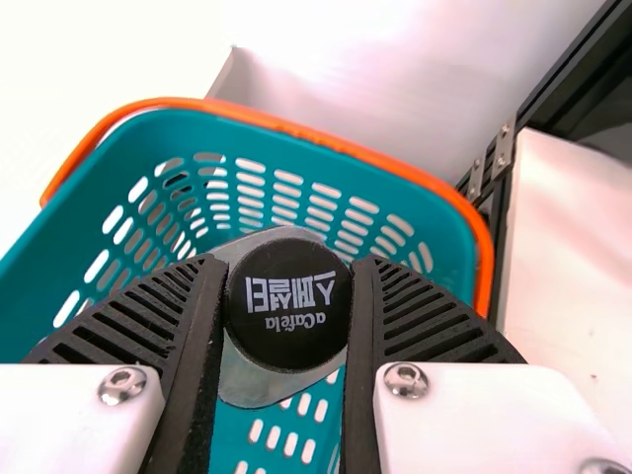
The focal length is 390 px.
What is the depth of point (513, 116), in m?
0.405
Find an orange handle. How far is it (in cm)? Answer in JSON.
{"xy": [218, 108], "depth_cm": 29.2}
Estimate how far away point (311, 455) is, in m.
0.365
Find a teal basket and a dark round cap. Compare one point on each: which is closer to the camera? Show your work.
Teal basket: at (179, 182), depth ≈ 33.7 cm
Dark round cap: at (288, 290), depth ≈ 11.2 cm
Compare the depths: 11.2 < 33.7
Answer: dark round cap
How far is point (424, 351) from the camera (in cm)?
8.2
